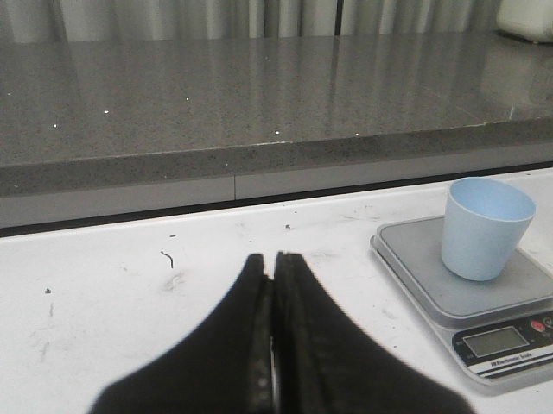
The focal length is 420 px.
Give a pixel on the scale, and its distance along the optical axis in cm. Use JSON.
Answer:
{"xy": [471, 294], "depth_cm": 40.3}

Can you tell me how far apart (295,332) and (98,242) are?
48.8cm

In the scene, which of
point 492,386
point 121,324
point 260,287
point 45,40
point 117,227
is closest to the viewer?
point 260,287

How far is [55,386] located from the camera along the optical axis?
1.155ft

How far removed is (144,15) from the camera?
1027 millimetres

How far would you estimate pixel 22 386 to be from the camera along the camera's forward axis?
350 mm

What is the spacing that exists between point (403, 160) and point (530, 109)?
0.231m

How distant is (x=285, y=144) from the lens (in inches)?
21.77

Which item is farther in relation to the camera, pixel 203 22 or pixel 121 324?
pixel 203 22

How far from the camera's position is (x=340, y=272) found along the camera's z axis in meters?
0.478

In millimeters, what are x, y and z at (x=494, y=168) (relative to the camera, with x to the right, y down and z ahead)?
(351, -31, 689)

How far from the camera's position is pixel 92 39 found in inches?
39.92

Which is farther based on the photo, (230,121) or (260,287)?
(230,121)

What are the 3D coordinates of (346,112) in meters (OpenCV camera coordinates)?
(0.105, -0.115, 0.646)

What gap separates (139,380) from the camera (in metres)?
0.061

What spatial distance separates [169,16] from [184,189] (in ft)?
2.162

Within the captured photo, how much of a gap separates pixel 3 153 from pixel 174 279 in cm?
25.7

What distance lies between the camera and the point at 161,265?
0.483 metres
